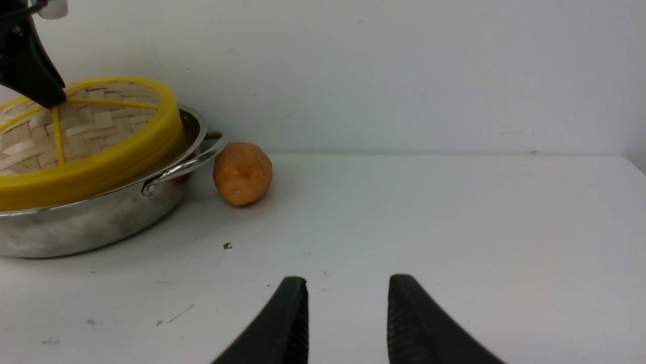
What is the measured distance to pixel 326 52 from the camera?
54.9 cm

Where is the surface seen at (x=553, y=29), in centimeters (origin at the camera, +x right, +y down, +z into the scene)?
(24.1, -17.6, 50.2)

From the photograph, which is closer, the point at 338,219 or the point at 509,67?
the point at 338,219

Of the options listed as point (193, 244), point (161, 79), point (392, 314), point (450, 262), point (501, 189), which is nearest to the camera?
point (392, 314)

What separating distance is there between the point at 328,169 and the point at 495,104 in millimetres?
218

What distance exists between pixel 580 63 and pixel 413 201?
248mm

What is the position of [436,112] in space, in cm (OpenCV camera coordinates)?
(12.9, -9.7, 57.2)

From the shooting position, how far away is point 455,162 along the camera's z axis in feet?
1.887

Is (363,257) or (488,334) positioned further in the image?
(363,257)

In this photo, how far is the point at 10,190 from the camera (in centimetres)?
37.6

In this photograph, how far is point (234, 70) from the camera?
57.6cm

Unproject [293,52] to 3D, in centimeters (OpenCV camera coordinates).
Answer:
(-4.7, -16.6, 55.4)

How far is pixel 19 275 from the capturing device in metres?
0.412

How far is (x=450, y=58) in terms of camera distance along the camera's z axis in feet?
1.753

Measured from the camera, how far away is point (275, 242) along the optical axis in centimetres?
43.8

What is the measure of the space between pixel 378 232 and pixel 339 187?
4.08 inches

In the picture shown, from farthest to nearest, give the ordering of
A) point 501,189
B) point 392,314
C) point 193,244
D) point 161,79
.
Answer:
point 161,79 > point 501,189 > point 193,244 > point 392,314

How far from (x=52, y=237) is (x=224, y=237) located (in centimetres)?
14.6

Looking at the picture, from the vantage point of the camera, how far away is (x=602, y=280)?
1.213 feet

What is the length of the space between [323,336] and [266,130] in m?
0.352

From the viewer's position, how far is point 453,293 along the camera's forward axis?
0.363m

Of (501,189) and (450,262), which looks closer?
(450,262)

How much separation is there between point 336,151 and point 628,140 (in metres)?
0.360
